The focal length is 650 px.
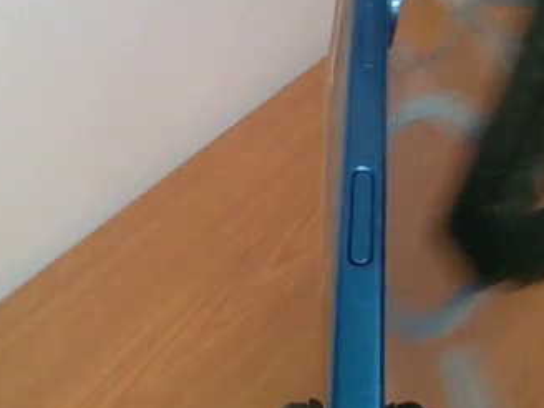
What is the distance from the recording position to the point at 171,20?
23.42 inches

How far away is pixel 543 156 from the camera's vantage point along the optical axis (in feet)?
0.340

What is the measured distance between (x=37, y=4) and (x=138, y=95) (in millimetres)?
114

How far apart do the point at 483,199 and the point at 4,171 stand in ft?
1.681

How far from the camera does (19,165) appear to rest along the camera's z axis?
1.833 ft

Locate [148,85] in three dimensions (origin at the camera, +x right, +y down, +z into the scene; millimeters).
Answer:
(-110, -107, 603)

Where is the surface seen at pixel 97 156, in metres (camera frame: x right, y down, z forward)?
(-0.154, -0.042, 0.598)

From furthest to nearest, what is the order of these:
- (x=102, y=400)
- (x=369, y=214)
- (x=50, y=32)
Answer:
1. (x=50, y=32)
2. (x=102, y=400)
3. (x=369, y=214)

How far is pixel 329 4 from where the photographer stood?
693mm

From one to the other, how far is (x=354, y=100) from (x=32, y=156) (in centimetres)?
50.2

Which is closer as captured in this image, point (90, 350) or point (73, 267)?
point (90, 350)

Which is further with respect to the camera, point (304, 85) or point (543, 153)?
point (304, 85)

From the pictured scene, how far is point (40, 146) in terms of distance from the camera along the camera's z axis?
564 millimetres

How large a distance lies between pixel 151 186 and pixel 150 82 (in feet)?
0.312

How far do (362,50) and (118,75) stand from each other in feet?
1.638

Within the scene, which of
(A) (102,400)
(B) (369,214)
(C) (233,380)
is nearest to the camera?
(B) (369,214)

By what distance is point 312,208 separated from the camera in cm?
50.2

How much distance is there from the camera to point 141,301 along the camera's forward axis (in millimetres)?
501

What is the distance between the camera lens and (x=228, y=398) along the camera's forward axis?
0.402 m

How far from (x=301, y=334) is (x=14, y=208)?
0.955 feet

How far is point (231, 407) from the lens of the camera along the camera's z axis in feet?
1.297

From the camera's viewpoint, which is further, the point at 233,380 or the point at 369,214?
the point at 233,380

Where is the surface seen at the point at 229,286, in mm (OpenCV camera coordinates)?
(-30, 59, 475)
